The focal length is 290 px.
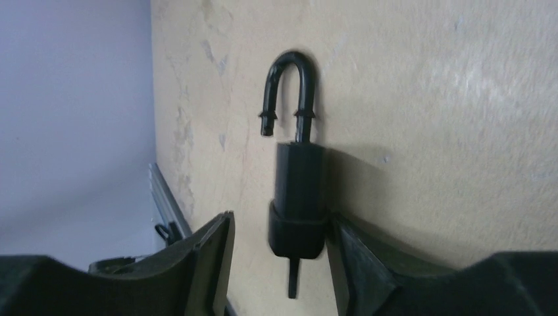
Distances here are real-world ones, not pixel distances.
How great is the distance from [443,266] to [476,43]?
72 millimetres

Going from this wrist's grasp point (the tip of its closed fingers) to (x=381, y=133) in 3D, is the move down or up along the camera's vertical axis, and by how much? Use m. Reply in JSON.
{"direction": "up", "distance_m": 0.039}

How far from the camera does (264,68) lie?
20.2 cm

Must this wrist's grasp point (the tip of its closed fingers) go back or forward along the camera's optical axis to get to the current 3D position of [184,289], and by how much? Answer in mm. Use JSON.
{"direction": "back", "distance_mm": 56}

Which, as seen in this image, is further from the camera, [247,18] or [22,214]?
[22,214]

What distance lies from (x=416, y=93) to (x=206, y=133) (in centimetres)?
24.9

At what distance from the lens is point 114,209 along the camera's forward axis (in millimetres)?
635

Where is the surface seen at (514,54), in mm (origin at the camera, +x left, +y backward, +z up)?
(-69, -85, 32)

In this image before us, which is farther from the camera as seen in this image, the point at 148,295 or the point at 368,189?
the point at 368,189

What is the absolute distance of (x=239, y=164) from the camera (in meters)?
0.26

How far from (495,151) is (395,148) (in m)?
0.04

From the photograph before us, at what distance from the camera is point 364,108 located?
0.439ft

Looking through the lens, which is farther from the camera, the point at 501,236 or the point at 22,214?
the point at 22,214

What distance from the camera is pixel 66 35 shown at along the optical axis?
0.46 meters

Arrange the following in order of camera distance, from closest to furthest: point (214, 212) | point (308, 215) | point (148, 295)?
point (148, 295) → point (308, 215) → point (214, 212)

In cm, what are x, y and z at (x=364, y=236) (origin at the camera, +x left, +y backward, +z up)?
(-2.9, -10.5, -2.7)

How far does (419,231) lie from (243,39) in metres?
0.19

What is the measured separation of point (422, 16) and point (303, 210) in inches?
3.66

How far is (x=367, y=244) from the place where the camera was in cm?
10.0

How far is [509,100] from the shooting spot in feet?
0.28

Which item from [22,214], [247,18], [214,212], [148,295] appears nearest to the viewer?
[148,295]

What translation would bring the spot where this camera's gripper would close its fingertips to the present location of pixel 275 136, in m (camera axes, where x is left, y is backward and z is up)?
(0.004, -0.052, 0.044)

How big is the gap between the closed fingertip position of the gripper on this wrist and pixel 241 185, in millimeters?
114

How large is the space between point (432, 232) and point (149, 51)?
570mm

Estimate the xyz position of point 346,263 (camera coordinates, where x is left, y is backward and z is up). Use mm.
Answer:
(-27, -124, -44)

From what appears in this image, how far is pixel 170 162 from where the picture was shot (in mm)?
485

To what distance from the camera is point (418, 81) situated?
0.362 ft
